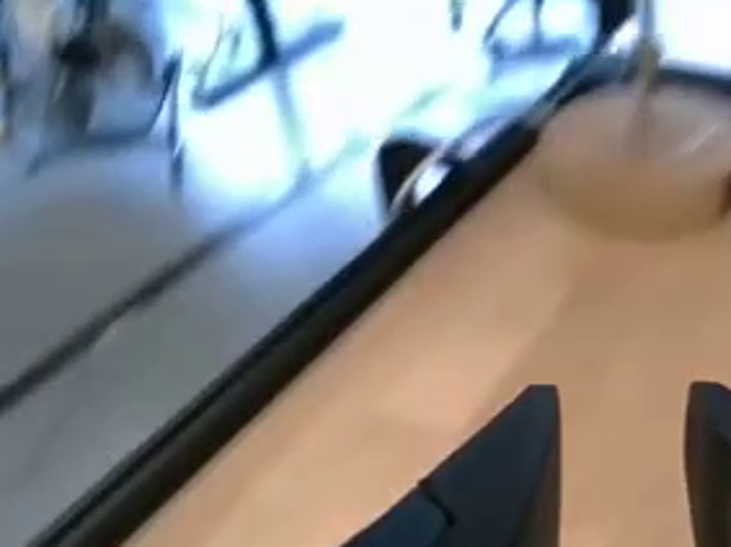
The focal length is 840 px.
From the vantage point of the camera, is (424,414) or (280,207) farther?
(280,207)

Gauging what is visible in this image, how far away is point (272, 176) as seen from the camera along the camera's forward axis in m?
2.429

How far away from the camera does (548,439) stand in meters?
0.086

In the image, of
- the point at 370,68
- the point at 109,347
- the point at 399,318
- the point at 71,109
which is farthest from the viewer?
the point at 370,68

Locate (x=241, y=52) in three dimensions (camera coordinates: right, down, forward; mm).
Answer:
(-423, -784, 3107)

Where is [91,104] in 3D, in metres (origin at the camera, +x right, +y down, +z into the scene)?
(-0.784, -0.497, 2.643)

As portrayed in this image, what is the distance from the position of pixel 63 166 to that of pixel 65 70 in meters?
0.277

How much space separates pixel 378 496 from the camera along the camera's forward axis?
0.380 meters

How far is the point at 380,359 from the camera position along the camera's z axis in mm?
453

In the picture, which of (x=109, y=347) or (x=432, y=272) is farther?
(x=109, y=347)

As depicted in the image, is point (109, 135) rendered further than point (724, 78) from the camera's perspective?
Yes

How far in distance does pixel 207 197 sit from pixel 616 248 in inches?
78.20

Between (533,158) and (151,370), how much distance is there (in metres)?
1.398

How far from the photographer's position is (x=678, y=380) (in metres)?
0.399

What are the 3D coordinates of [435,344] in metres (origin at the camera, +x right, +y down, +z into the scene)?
(0.039, 0.038, 0.454)

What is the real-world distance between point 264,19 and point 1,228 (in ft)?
3.942

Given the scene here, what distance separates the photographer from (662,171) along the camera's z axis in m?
0.492

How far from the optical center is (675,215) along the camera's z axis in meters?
0.487

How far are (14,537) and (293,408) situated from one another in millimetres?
1298

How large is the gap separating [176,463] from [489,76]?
2511 millimetres

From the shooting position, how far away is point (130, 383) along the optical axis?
1.824 m

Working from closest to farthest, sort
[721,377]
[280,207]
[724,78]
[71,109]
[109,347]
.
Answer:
[721,377] < [724,78] < [109,347] < [280,207] < [71,109]

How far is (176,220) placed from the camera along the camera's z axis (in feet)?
7.577
